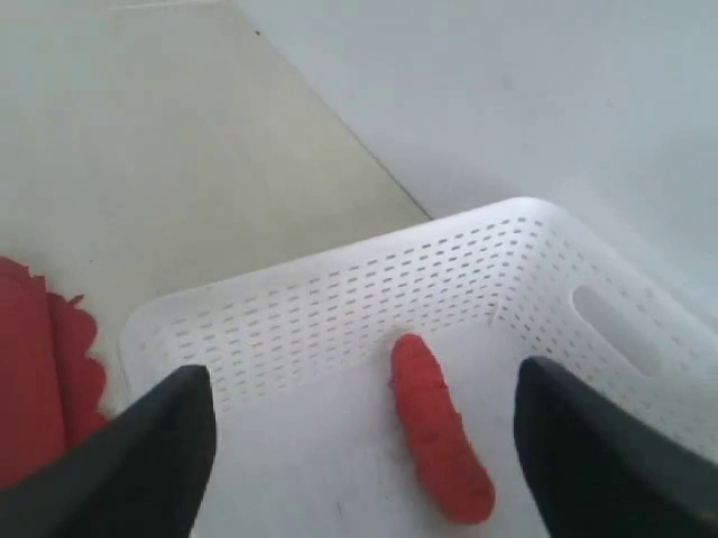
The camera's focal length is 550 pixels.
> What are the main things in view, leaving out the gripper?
White basket, red elongated object, red item at left edge
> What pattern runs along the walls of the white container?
The walls are covered with rows of small round holes.
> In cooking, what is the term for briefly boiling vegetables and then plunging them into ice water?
Blanching
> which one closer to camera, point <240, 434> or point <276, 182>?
Point <240, 434>.
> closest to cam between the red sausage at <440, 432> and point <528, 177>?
The red sausage at <440, 432>.
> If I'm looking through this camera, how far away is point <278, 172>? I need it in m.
Approx. 0.448 metres.
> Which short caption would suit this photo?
A robot gripper's view over a white container with a single red object inside.
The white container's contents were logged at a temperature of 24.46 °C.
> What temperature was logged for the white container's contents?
24.46 °C
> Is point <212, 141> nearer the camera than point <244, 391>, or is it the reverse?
Point <244, 391>.
